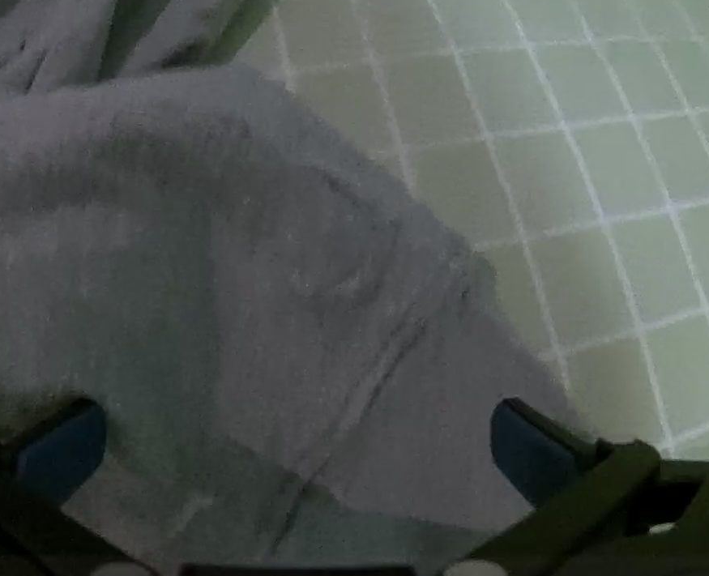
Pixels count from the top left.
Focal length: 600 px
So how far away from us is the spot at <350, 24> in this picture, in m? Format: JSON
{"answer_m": 0.256}
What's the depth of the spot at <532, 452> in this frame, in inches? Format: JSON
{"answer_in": 4.3}
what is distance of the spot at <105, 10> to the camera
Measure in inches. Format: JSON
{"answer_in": 8.9}
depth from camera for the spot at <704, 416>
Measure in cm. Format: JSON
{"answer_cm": 21.0}
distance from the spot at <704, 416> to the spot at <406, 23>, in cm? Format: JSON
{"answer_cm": 21.4}
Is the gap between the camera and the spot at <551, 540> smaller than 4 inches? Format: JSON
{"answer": true}
